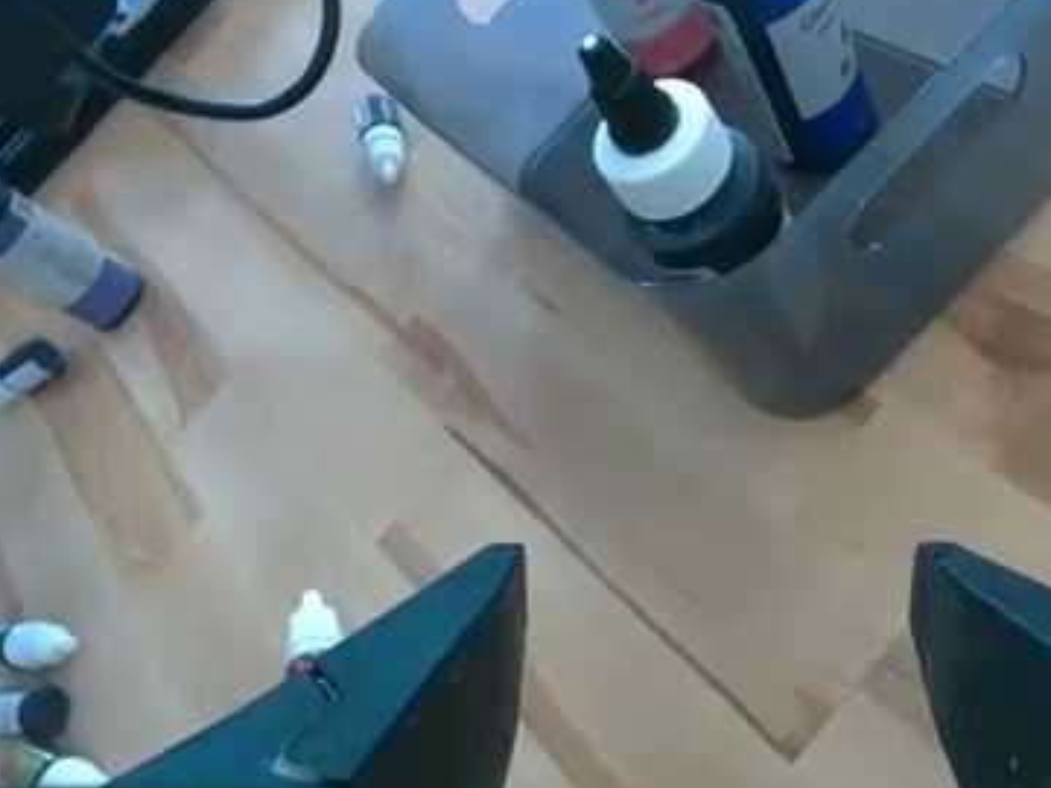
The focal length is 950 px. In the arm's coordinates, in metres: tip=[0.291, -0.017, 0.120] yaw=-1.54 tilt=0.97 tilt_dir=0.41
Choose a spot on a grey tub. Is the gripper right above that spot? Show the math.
Grey tub: pixel (891, 234)
Going straight down, the gripper lands at: (982, 772)
Offset right in the picture ≈ 0.008 m (measured parallel to the ground, though from here the point appears left of the landing spot)
Offset up in the picture ≈ 0.111 m
Picture right, in the arm's axes = (cos(yaw), sin(yaw)) = (cos(-1.54), sin(-1.54)) = (0.031, -1.000)
Picture up, in the arm's axes = (-sin(yaw), cos(yaw)) = (1.000, 0.031)
Move = offset right * picture right + offset up * picture up = 0.008 * (0.031, -1.000) + 0.111 * (1.000, 0.031) = (0.111, -0.005) m
Goal = tip + move = (0.291, -0.017) + (0.111, -0.005) = (0.402, -0.022) m
Length of the move = sqrt(0.111^2 + (-0.005)^2) = 0.111 m
Lined up (within 0.02 m)? 0.111 >= 0.02, so no
